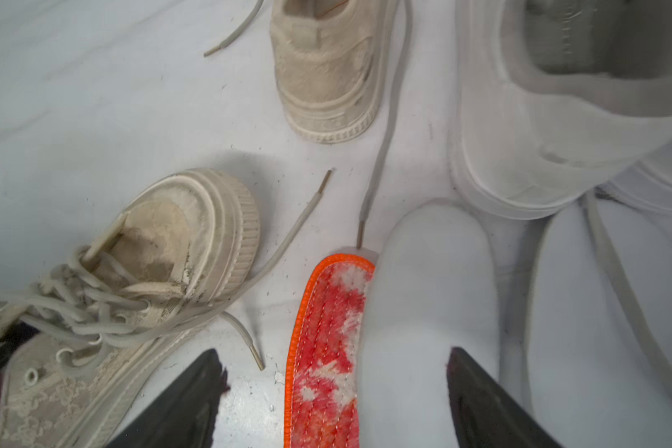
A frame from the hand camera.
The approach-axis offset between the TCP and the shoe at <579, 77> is 4 cm.
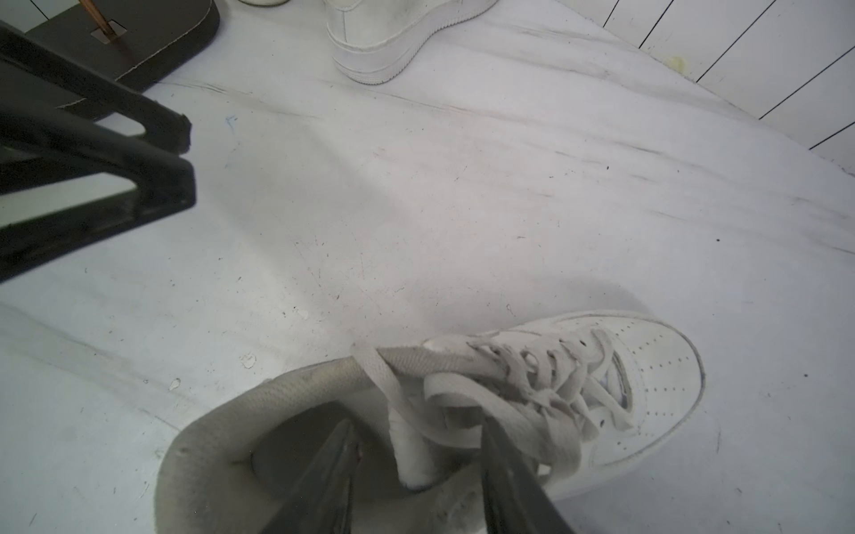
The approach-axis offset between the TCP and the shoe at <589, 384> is 5 cm.
